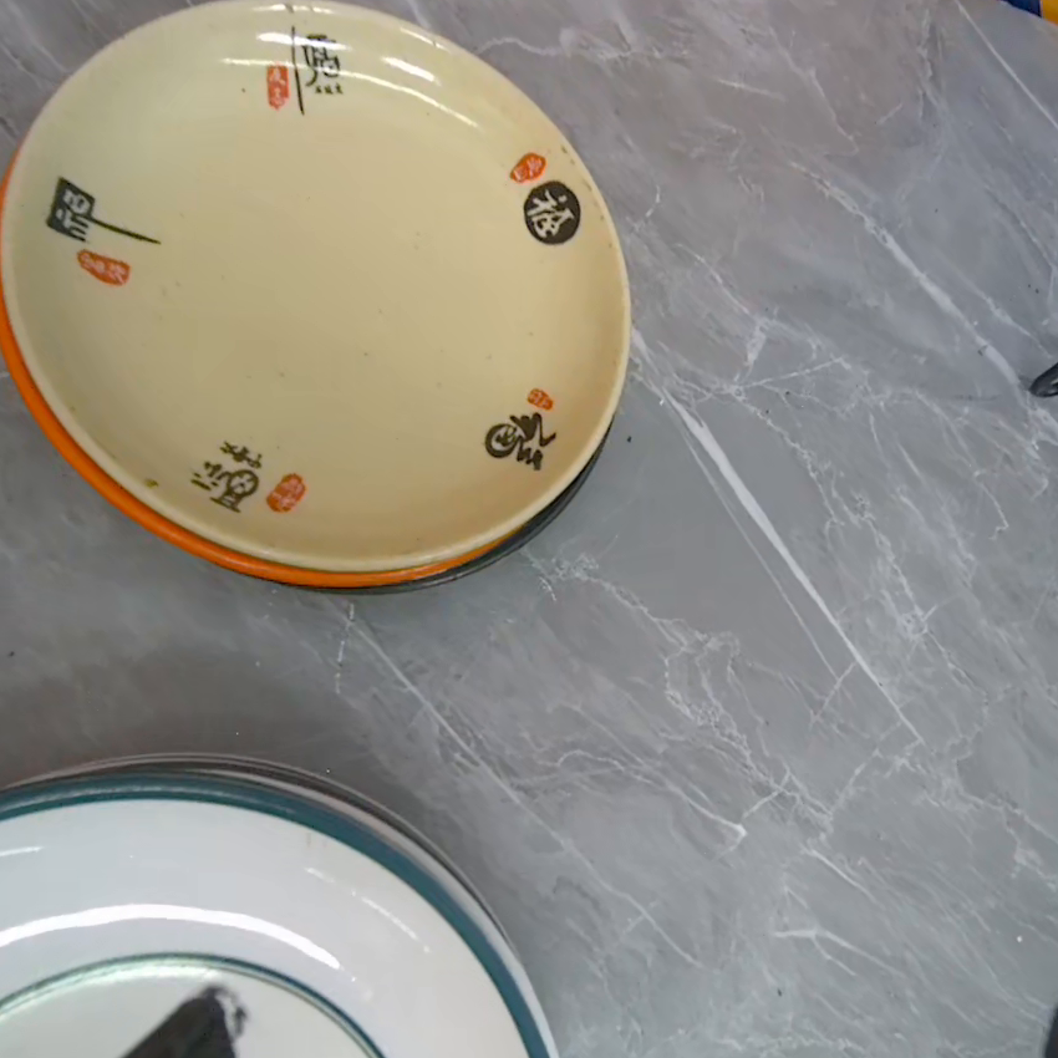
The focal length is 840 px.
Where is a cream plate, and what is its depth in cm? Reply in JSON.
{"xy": [314, 306], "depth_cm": 23.1}
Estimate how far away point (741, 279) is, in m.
0.301
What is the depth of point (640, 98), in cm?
30.8
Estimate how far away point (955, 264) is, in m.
0.335
